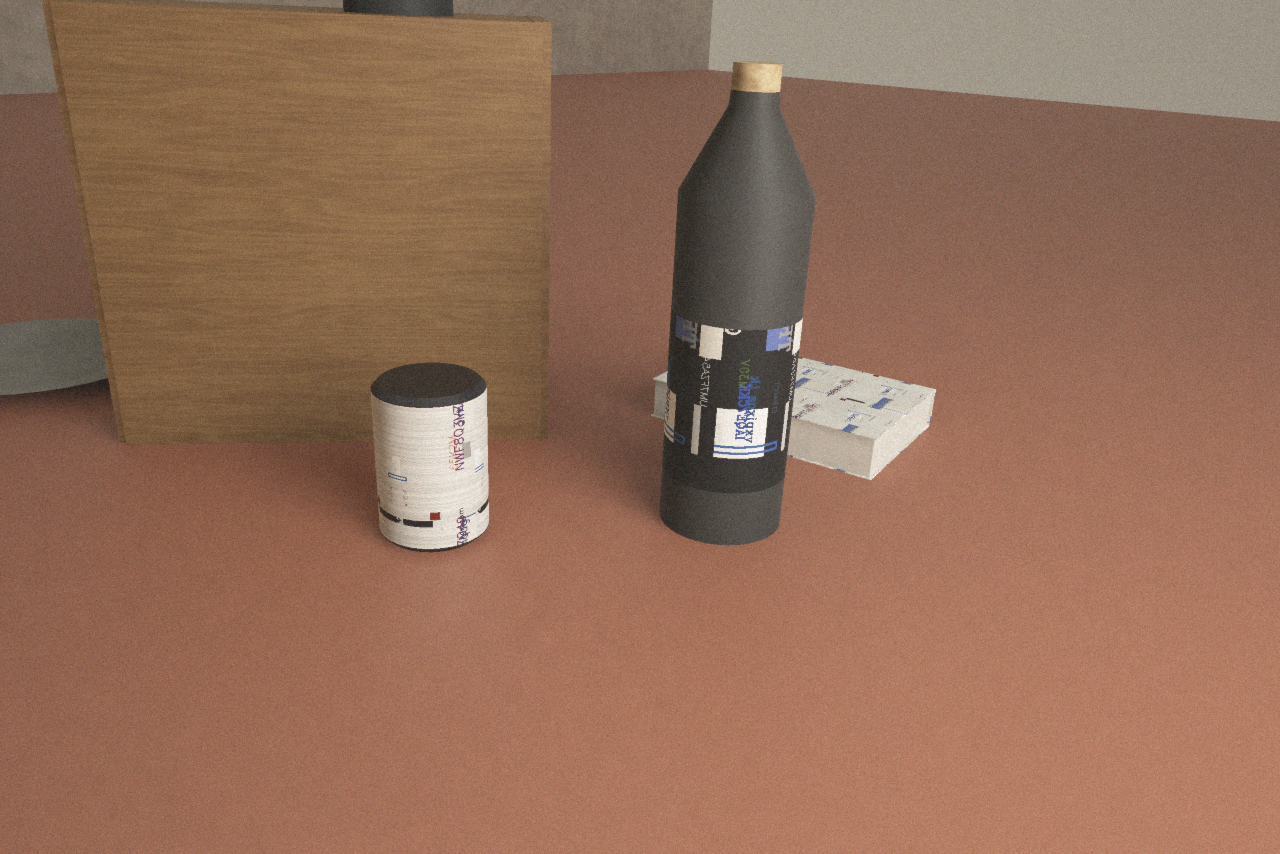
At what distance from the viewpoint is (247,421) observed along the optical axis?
79.8 cm

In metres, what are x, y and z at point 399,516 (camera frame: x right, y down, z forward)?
(-0.157, 0.058, 0.650)

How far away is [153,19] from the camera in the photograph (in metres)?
0.68

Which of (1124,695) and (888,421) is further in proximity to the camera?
(888,421)

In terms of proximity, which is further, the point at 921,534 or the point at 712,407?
the point at 921,534

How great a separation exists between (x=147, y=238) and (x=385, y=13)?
24.1 centimetres

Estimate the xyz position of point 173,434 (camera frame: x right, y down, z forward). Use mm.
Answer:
(-372, 6, 794)

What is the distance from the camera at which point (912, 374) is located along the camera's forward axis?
1031mm

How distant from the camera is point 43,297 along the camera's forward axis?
114.4cm

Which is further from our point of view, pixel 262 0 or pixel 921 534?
pixel 262 0

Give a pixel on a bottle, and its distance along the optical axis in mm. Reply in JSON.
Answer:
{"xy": [736, 320], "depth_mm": 624}

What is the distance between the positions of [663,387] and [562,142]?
184.9cm

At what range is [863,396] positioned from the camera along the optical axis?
864 millimetres

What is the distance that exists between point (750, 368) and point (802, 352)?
45.9 cm

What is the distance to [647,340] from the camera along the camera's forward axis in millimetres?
1096

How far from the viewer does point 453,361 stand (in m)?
0.80

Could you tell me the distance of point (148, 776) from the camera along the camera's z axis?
0.46m

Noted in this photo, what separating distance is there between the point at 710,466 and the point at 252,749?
325 mm
